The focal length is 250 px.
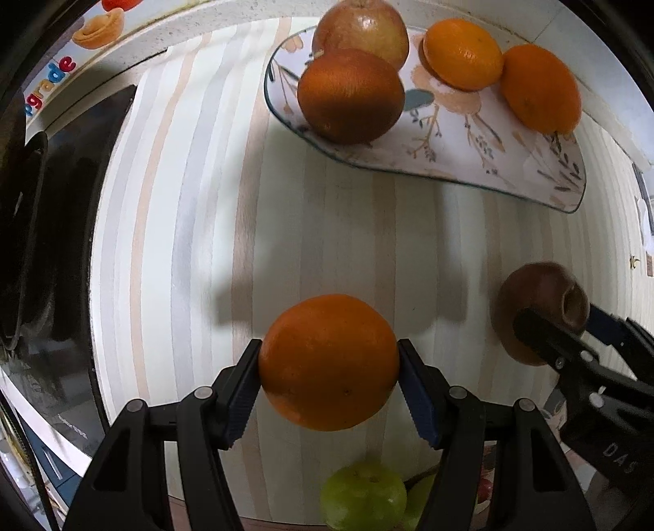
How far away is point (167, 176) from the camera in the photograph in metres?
0.140

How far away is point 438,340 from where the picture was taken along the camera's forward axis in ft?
0.459

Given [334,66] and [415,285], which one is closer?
[334,66]

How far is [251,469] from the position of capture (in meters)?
0.134

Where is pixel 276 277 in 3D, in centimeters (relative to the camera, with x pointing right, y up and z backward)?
(-2.9, 0.0, -13.9)

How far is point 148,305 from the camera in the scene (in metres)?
0.137

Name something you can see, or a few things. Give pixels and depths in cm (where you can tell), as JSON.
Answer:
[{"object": "dark stove", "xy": [45, 245]}, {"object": "orange", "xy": [329, 362], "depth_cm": 8.7}]

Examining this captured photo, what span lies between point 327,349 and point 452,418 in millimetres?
50

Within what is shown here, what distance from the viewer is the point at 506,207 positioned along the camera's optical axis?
14.4 cm

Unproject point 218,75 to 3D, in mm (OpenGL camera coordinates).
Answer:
(-92, 169, -143)

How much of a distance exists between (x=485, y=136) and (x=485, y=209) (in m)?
0.060

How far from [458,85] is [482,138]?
0.048m

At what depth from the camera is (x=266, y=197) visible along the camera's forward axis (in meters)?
0.141

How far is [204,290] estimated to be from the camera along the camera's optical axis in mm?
138

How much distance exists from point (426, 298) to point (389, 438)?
0.095 m

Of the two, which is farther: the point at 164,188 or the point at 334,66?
the point at 164,188

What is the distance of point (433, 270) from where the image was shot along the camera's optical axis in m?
0.141
